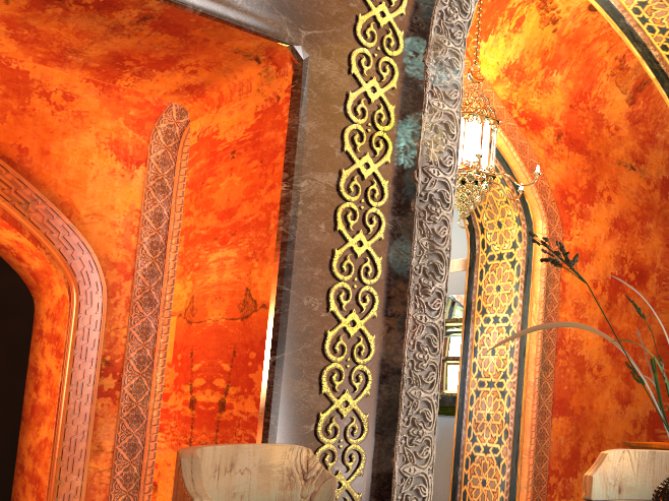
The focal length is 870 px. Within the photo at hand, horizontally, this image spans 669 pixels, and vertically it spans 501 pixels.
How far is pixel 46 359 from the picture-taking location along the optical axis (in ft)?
21.9

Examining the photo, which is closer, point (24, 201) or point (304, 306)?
point (304, 306)

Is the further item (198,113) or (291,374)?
(198,113)

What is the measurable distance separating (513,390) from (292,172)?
5566 millimetres

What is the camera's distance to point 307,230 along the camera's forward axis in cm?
373

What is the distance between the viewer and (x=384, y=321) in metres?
3.87

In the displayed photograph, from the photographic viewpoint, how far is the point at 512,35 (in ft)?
27.5

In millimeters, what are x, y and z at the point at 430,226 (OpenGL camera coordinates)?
(423, 112, -3935)

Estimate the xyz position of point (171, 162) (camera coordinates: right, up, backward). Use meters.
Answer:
(-1.16, 0.63, -6.87)

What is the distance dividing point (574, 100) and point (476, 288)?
227cm

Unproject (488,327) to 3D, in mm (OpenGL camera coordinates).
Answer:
(1622, -817, -9150)

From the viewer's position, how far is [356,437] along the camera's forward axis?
147 inches

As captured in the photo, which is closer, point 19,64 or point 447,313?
point 19,64

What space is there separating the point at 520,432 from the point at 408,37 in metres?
5.40

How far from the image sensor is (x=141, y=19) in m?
3.73

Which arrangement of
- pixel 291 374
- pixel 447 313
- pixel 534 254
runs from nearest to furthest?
pixel 291 374
pixel 534 254
pixel 447 313

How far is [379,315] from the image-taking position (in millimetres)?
3861

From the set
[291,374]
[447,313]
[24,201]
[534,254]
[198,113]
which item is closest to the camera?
[291,374]

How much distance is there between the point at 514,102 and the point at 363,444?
570 cm

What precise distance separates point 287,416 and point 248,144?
1.25 m

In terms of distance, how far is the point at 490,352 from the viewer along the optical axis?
9058mm

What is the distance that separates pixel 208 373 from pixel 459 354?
6.64m

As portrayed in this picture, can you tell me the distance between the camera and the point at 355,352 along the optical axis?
377cm
